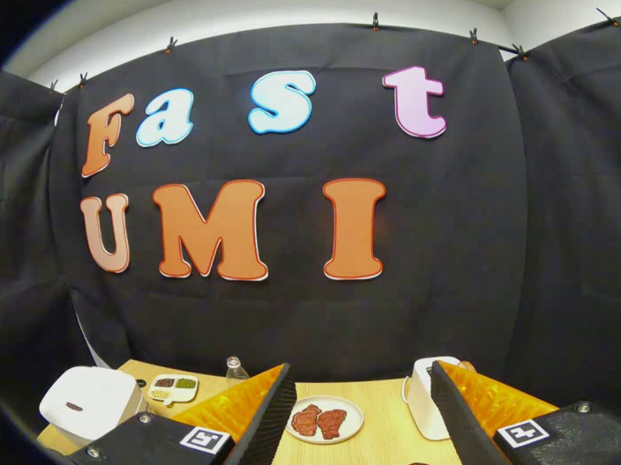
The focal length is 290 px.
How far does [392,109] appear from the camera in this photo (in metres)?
0.714

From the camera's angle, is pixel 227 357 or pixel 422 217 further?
pixel 227 357

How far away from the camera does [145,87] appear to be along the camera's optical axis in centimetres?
76.1

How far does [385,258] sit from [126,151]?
3.098 feet

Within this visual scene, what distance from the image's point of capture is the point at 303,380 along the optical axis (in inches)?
31.43

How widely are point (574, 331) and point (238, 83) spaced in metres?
1.278

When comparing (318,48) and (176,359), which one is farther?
(176,359)

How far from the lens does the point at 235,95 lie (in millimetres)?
743

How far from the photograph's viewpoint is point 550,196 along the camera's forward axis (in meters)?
0.588

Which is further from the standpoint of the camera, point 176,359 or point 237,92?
point 176,359

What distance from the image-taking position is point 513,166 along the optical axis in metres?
0.685

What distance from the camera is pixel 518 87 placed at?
660mm

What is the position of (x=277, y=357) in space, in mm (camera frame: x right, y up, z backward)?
(-117, -443, -796)

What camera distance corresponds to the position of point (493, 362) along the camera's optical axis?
28.16 inches

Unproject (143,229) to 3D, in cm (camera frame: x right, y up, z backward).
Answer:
(-54.6, 1.7, -79.3)

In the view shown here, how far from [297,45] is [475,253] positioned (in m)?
0.935

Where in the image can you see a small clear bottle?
(236,371)

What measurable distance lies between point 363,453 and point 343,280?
0.520 metres
